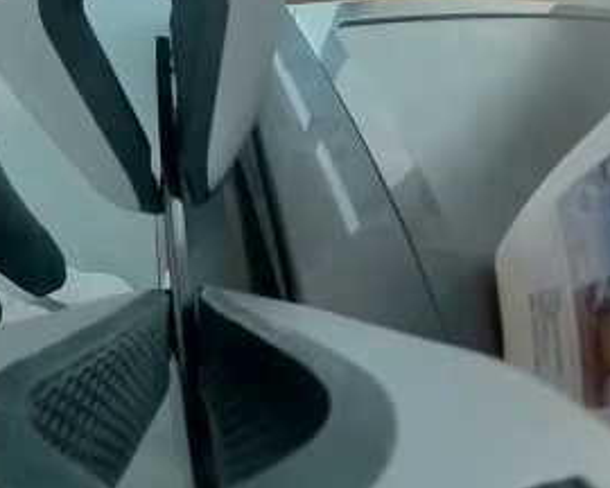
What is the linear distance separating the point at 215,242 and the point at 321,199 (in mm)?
40

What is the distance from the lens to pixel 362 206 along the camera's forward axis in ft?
0.413

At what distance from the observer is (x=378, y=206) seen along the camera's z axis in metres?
0.127

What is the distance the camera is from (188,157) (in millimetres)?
110

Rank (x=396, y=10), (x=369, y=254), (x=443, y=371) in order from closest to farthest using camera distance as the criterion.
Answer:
(x=443, y=371) → (x=369, y=254) → (x=396, y=10)

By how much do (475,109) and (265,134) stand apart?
0.109 metres

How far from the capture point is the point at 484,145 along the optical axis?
0.154 m

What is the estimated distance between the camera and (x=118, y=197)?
108 mm

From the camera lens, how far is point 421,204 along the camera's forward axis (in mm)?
133

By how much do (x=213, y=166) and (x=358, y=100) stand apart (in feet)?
0.229

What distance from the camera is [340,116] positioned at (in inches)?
5.32

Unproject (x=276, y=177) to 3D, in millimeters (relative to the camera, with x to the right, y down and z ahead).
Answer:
(-9, -23, 120)

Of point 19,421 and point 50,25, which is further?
point 50,25

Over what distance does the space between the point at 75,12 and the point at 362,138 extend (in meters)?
0.117

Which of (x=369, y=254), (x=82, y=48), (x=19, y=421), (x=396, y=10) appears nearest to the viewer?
(x=19, y=421)

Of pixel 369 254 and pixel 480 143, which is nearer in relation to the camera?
pixel 369 254

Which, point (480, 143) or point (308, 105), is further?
point (480, 143)

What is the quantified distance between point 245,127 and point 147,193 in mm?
42

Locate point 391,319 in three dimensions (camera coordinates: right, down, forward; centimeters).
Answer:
(2.8, 2.4, 11.7)

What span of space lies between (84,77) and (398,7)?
0.593ft

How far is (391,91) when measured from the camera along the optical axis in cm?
15.0

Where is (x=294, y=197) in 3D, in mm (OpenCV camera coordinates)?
(-3, -16, 120)

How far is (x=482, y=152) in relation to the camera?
5.98 inches
